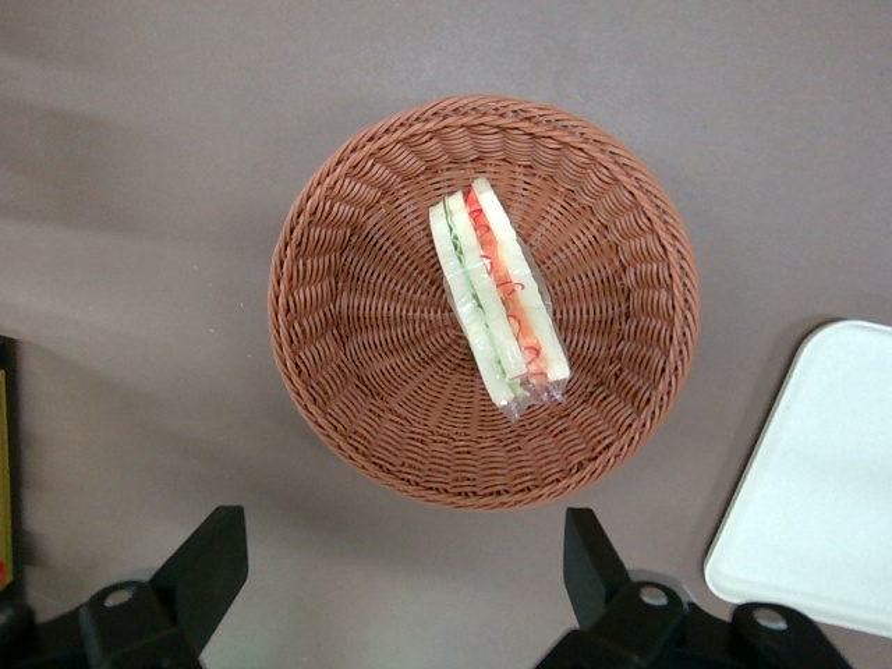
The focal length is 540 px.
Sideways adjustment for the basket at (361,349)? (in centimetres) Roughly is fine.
Close to 6 centimetres left.
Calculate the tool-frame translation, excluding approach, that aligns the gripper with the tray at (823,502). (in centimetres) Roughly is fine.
Go 33 centimetres right and 13 centimetres down.
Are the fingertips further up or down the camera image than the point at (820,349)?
The fingertips are further down in the camera image.
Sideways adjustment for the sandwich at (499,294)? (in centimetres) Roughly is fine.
Close to 4 centimetres right.
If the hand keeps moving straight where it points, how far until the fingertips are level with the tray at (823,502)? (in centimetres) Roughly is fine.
27 centimetres along the approach axis.
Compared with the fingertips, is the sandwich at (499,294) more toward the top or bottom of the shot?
The sandwich at (499,294) is nearer the top of the shot than the fingertips.
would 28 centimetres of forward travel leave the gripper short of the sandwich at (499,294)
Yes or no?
No
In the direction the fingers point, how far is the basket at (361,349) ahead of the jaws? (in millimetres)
About 268 millimetres along the axis.
